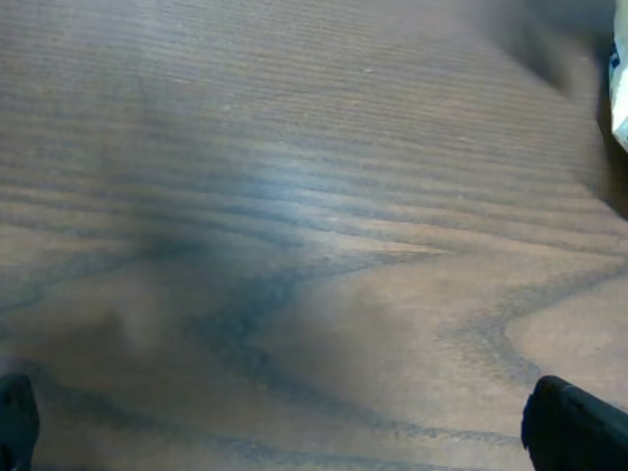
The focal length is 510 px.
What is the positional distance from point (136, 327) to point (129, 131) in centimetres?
8.3

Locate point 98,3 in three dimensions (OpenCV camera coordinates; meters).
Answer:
(-0.101, -0.108, 0.226)

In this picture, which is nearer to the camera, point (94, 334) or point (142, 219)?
point (94, 334)

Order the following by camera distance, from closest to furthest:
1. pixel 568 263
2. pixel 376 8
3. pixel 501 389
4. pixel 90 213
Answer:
1. pixel 90 213
2. pixel 501 389
3. pixel 568 263
4. pixel 376 8

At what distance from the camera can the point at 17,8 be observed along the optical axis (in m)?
0.21

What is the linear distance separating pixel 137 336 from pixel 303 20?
17.6cm

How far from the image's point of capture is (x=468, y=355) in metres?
0.21

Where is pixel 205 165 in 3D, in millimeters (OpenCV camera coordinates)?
(-46, -30, 211)

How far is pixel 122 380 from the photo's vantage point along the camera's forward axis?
17.1 centimetres

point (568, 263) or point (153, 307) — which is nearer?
point (153, 307)

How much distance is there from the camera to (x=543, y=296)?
0.23 m

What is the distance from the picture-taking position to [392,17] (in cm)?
27.6

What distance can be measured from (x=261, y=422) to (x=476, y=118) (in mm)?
183

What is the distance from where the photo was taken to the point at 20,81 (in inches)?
7.91

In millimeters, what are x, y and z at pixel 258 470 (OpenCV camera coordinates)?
(-19, 81, 173)

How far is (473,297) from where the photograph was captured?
0.732 feet

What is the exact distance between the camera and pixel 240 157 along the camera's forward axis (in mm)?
216

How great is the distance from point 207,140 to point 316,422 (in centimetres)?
12.2

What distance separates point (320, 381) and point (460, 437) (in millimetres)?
59

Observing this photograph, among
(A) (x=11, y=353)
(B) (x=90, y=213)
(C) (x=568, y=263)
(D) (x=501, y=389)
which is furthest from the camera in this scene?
(C) (x=568, y=263)

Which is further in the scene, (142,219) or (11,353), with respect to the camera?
(142,219)

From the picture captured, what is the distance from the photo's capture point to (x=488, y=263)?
0.762 feet

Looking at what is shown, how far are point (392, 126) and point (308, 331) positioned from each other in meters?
0.11
